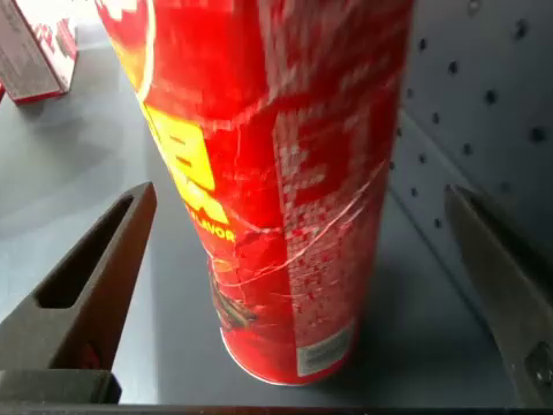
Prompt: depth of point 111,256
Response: roughly 8.9cm

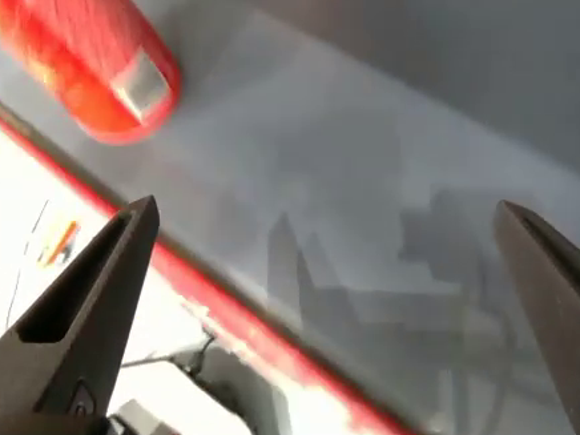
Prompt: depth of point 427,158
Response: roughly 24.6cm

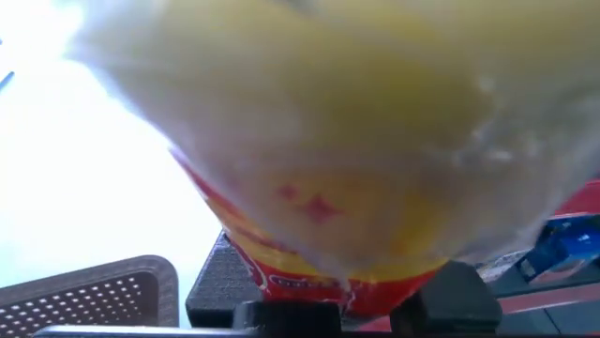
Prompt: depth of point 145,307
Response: roughly 32.0cm

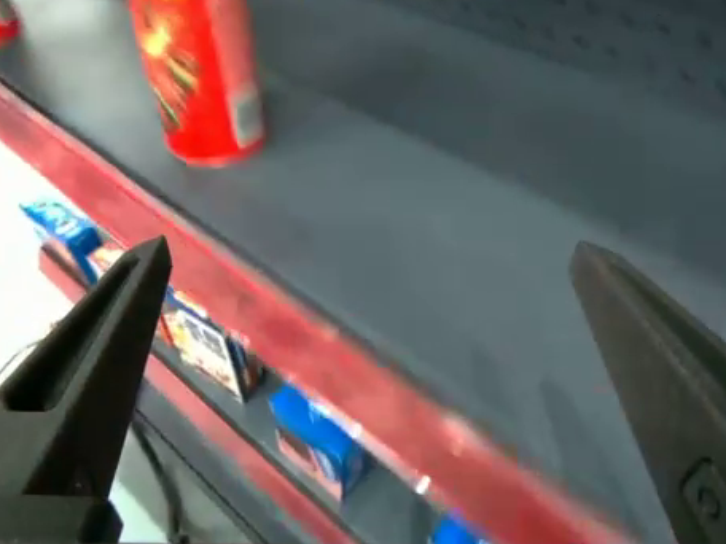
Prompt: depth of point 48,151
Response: roughly 36.6cm

